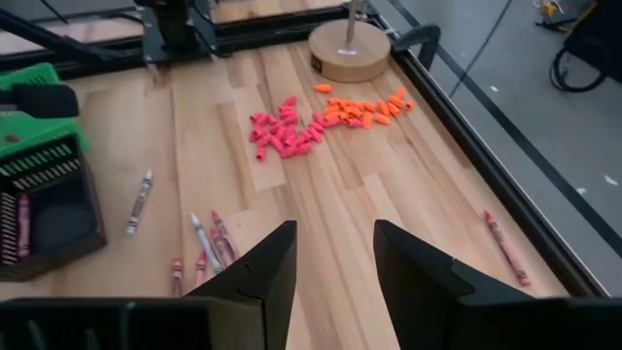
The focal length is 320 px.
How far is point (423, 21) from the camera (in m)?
2.247
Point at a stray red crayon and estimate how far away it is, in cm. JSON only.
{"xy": [506, 247], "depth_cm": 35.8}
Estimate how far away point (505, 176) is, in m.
0.400
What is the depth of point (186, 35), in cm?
53.4
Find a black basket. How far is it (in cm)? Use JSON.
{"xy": [44, 171], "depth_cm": 39.0}
